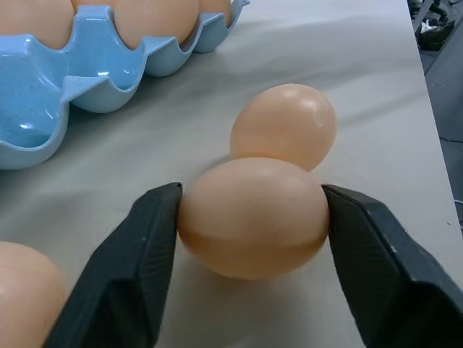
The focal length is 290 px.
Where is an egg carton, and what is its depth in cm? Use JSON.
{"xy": [79, 83], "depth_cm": 12.3}
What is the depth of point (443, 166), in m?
0.142
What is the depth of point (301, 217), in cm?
8.3
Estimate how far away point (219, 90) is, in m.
0.178
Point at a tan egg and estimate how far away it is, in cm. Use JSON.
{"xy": [286, 125], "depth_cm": 10.9}
